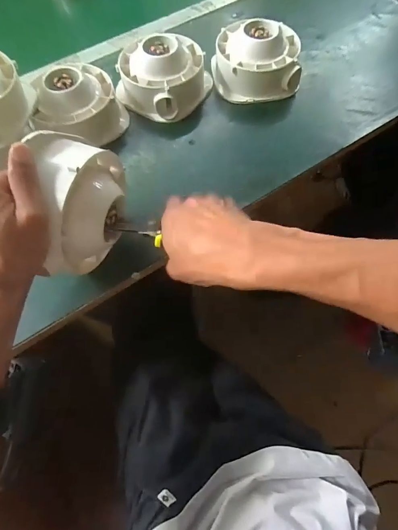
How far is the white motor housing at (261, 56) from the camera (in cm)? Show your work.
Edges: (211, 66), (301, 66)
True size ≈ 14.2 cm
Apparent size = 301 - 211 = 90 px
Focal length ≈ 320 px
Distance = focal length * true size / apparent size = 320 * 14.2 / 90 = 50.5 cm
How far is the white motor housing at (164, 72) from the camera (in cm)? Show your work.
Edges: (116, 86), (212, 86)
True size ≈ 14.6 cm
Apparent size = 212 - 116 = 96 px
Distance = focal length * true size / apparent size = 320 * 14.6 / 96 = 48.7 cm
